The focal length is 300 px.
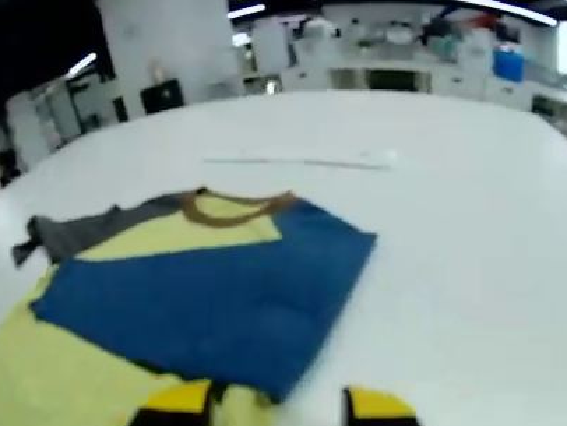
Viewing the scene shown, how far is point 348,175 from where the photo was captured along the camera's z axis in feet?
1.161

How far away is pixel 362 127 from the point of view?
52.2 centimetres

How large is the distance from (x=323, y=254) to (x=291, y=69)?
2294 mm

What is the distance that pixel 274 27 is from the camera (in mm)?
2076

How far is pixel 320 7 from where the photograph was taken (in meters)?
5.071

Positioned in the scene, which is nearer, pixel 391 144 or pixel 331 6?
pixel 391 144

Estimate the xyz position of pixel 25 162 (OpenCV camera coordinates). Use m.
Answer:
(-4.602, -1.118, 3.745)

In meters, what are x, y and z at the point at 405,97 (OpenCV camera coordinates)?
(0.352, -0.345, 0.756)

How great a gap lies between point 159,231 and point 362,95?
72.5 centimetres

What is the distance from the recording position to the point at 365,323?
0.170 meters

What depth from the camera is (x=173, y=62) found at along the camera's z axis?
2.401 meters

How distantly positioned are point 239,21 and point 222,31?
315.0 centimetres

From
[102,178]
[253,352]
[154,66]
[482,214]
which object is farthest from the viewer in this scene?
[154,66]

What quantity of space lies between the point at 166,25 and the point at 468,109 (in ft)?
8.897

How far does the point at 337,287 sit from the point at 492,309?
114 millimetres

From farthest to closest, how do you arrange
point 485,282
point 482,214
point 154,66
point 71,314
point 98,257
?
point 154,66 → point 98,257 → point 482,214 → point 71,314 → point 485,282

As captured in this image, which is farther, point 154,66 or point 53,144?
point 53,144

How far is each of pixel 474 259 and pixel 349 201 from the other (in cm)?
13.9

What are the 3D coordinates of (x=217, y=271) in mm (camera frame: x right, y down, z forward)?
(-53, 46, 227)

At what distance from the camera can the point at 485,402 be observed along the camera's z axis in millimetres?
105

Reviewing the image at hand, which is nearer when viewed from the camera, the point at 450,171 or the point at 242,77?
the point at 450,171

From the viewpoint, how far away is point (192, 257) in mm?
248

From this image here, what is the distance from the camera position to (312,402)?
0.427 feet
